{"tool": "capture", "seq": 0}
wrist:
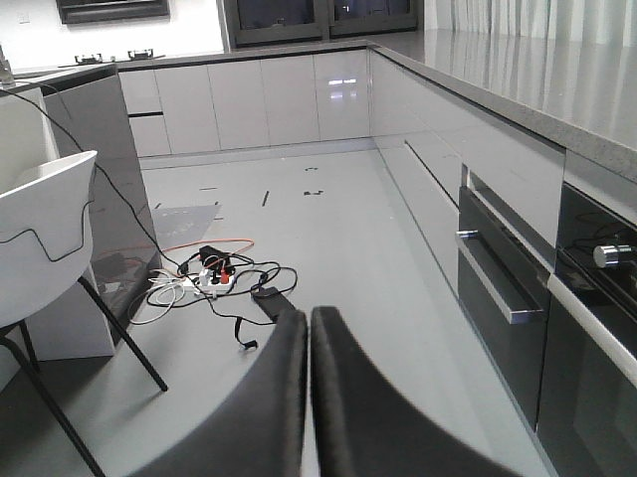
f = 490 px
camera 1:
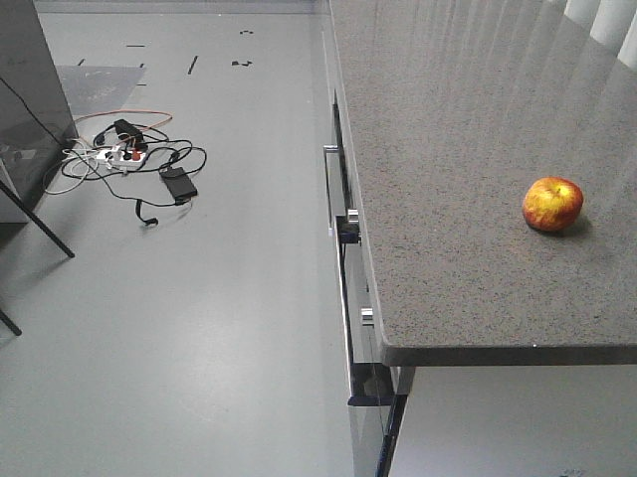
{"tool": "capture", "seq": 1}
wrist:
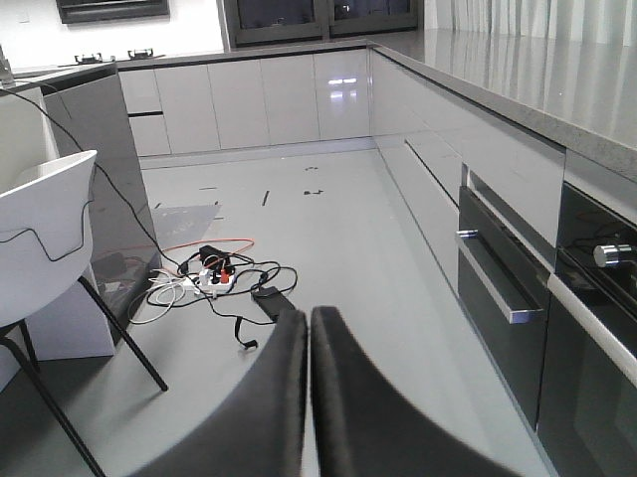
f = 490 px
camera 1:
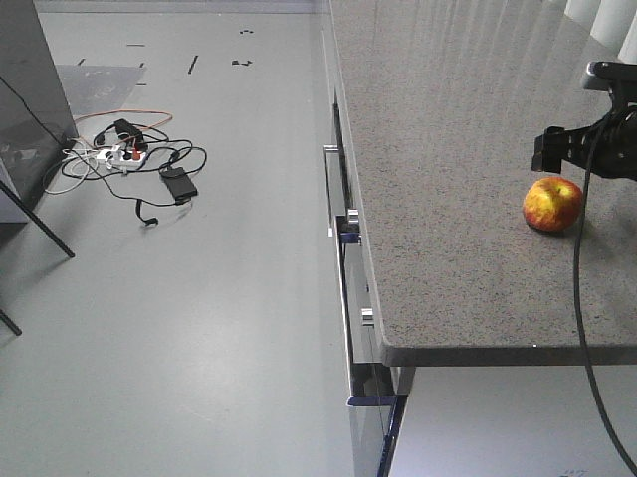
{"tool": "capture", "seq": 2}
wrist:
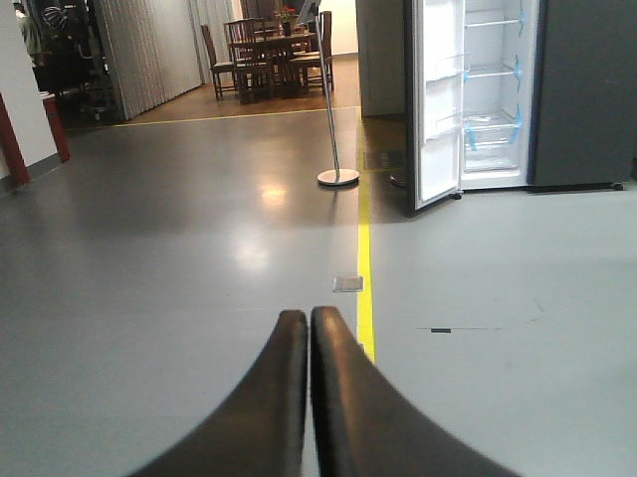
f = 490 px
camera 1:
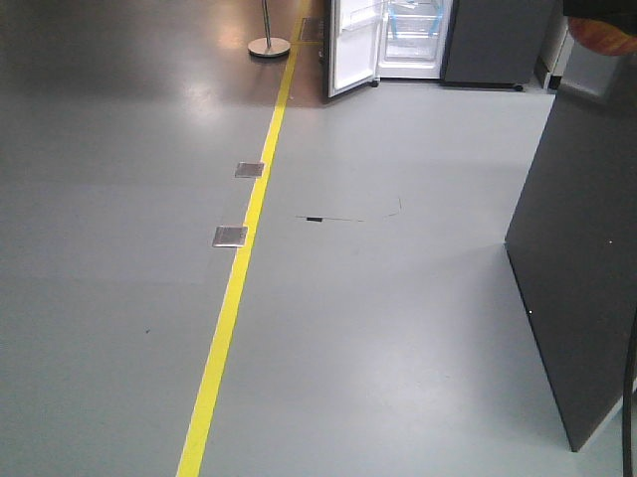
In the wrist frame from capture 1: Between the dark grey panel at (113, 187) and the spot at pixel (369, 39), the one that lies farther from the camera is the spot at pixel (369, 39).
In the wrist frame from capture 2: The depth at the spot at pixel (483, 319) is 162 cm.
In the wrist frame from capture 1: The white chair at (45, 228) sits 108 cm from the camera.
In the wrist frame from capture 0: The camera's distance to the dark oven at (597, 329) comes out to 72 cm.
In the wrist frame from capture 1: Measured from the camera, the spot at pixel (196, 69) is 358 cm away.
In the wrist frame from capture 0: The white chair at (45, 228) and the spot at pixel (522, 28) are 216 cm apart.
